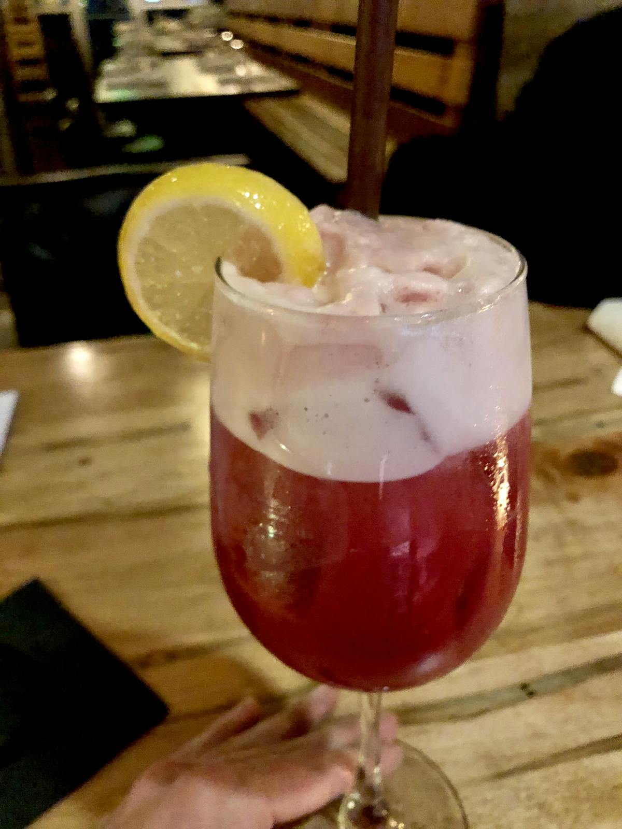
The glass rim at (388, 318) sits 0.255 metres from the camera.
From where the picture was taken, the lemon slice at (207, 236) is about 0.308 metres away.
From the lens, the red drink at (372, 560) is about 0.270 metres away.
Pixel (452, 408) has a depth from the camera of 0.265 metres.
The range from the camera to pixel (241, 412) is 0.278 metres.
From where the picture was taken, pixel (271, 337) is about 0.265 metres away.
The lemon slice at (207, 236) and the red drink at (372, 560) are 0.103 metres apart.
